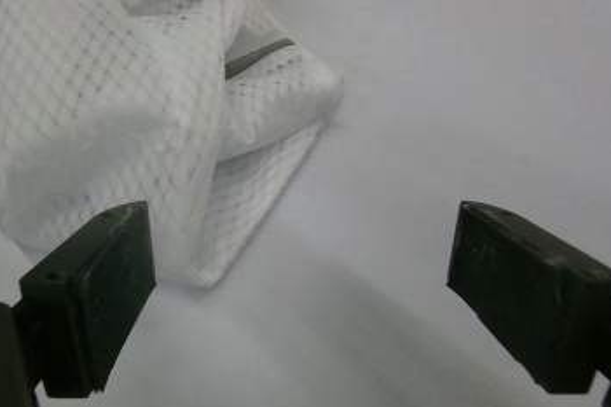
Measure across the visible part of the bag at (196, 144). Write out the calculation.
Real size ≈ 12.9 cm
Edges: (2, 144), (313, 144)
Size in pixels = 313 - 2 = 311 px
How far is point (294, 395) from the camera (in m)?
0.129
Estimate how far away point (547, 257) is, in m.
0.069
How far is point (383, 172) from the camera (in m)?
0.173
